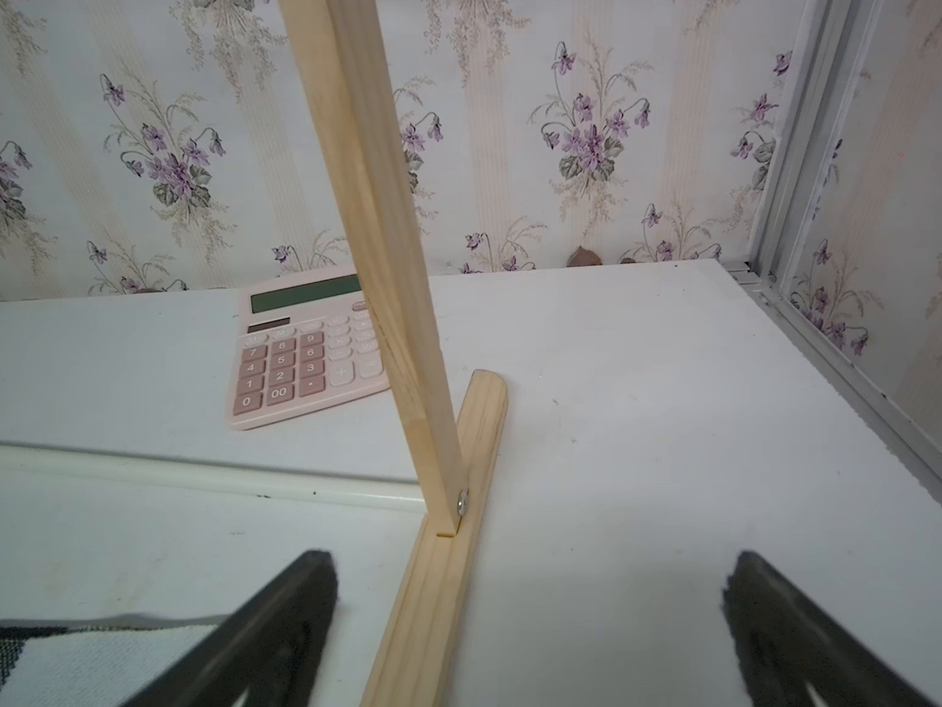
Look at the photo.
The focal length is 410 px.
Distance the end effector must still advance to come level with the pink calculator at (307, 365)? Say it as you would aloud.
Two hundred fifteen millimetres

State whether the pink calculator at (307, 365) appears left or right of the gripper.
Left

